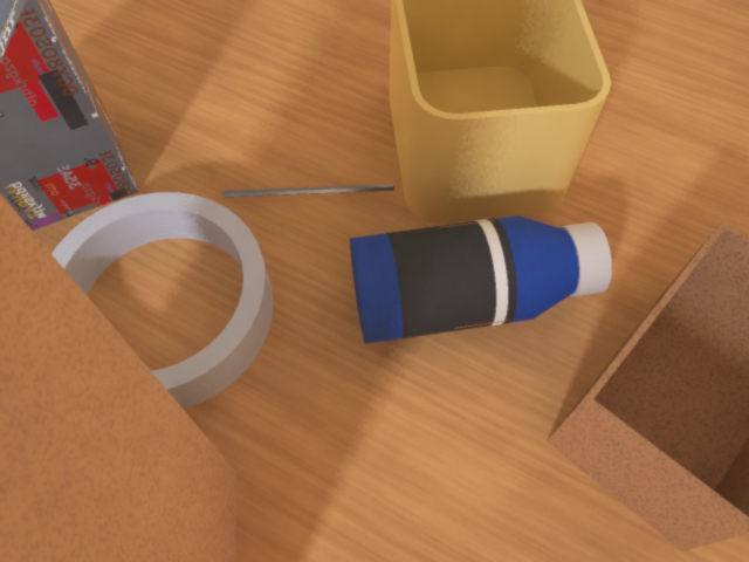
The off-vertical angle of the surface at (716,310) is 1°.
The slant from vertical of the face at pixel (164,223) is 0°.
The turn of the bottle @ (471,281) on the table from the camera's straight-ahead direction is 81°.
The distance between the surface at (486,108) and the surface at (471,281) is 13 cm.
